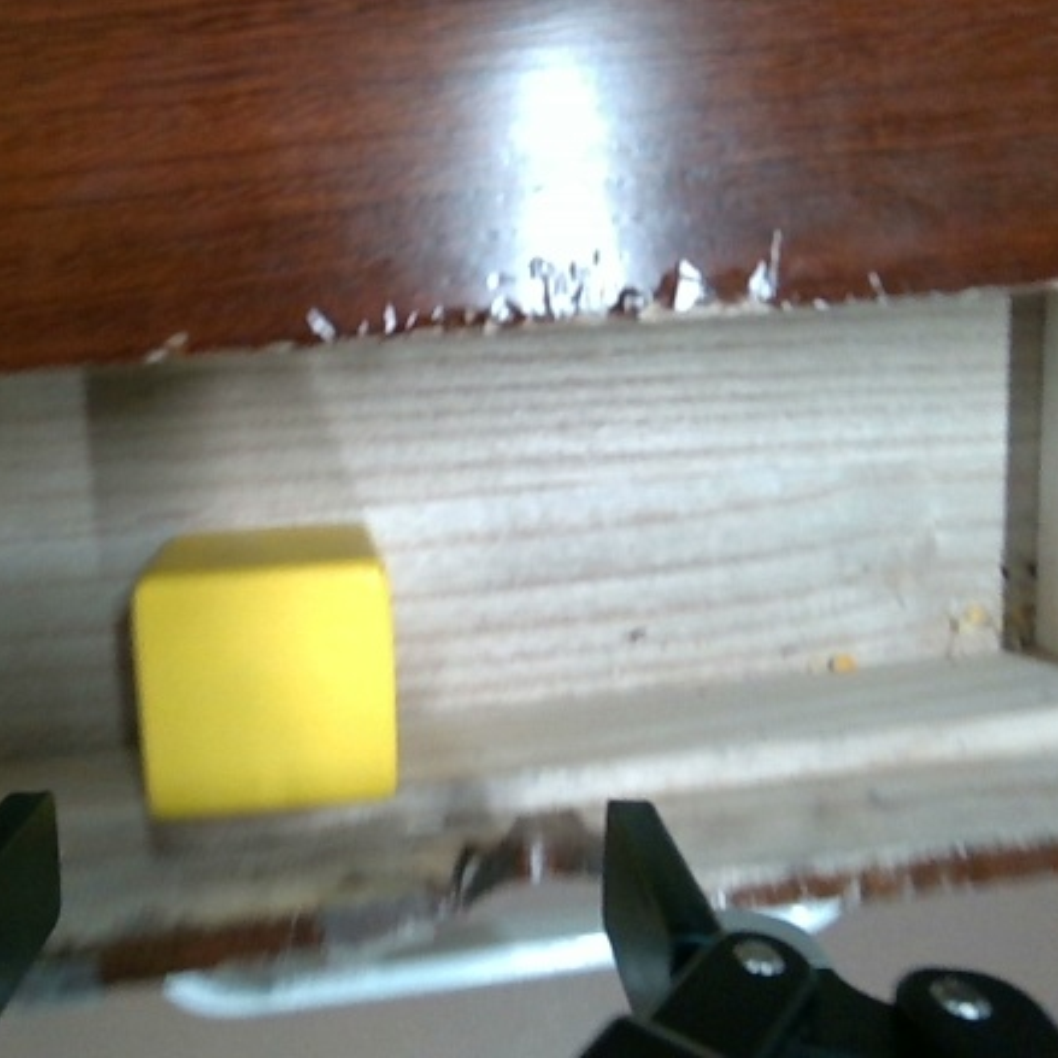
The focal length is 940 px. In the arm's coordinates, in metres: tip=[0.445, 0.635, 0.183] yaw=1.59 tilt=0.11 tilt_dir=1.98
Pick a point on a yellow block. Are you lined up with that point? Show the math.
Yellow block: at (263, 642)
Where the gripper would land: (332, 760)
Offset right in the picture: about -0.014 m
Offset up in the picture: about 0.025 m
Picture right, in the arm's axes = (cos(yaw), sin(yaw)) = (cos(1.59), sin(1.59)) = (-0.019, 1.000)
Picture up, in the arm's axes = (-sin(yaw), cos(yaw)) = (-1.000, -0.019)
Move = offset right * picture right + offset up * picture up = -0.014 * (-0.019, 1.000) + 0.025 * (-1.000, -0.019) = (-0.025, -0.014) m
Goal = tip + move = (0.445, 0.635) + (-0.025, -0.014) = (0.420, 0.621) m
Distance to move = sqrt((-0.025)^2 + (-0.014)^2) = 0.029 m
Lined up (within 0.02 m)? 0.029 >= 0.02, so no
